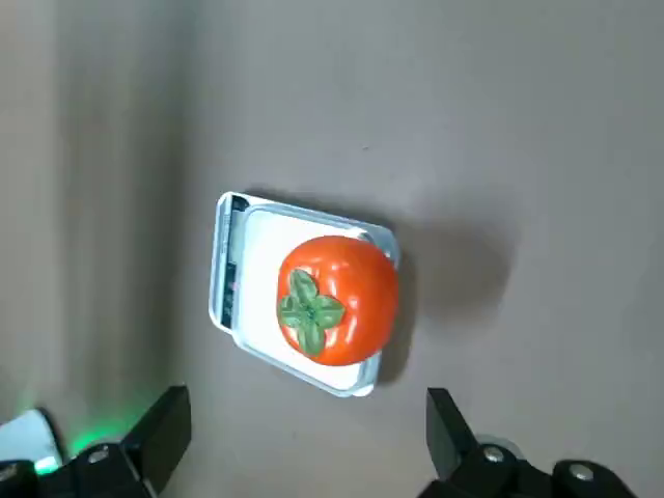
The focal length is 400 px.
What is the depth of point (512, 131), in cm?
26.6
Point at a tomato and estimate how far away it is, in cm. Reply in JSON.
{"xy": [337, 291], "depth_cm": 24.1}
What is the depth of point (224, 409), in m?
0.469
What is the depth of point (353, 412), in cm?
36.7
